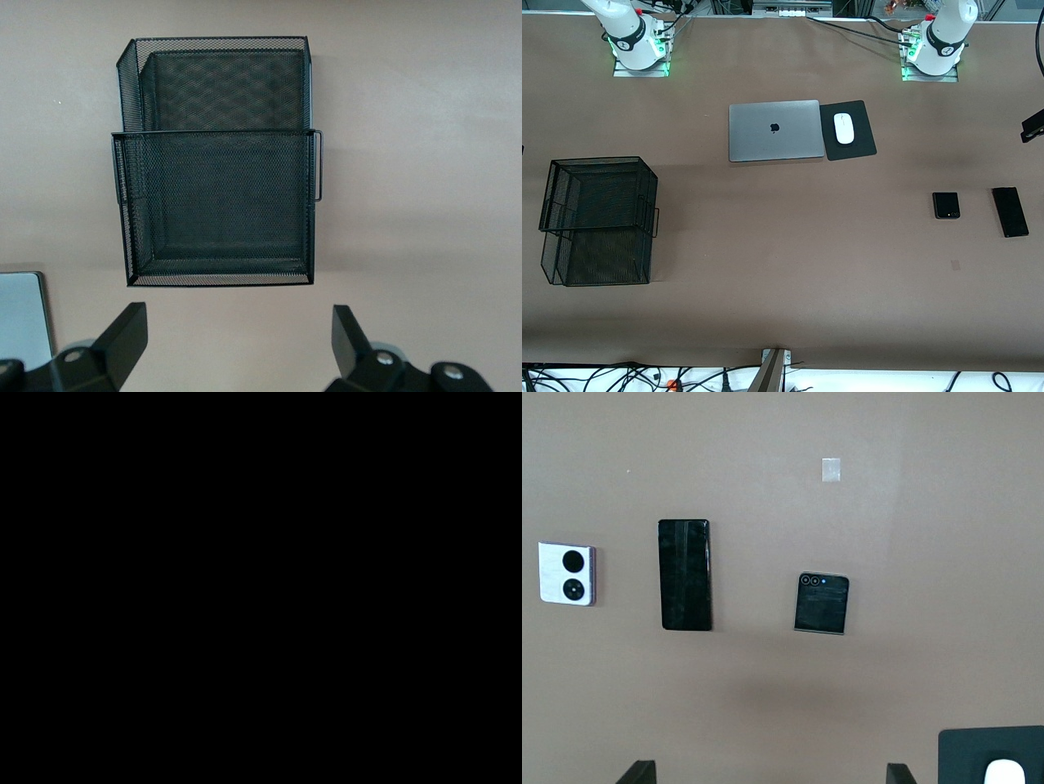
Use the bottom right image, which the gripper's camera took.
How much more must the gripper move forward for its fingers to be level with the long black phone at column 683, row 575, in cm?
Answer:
39.8 cm.
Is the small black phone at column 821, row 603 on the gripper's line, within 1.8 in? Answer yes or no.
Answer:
No.
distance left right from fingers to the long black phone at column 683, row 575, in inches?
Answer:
5.9 in to the left.
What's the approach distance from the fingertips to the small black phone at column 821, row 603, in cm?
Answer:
39.7 cm.
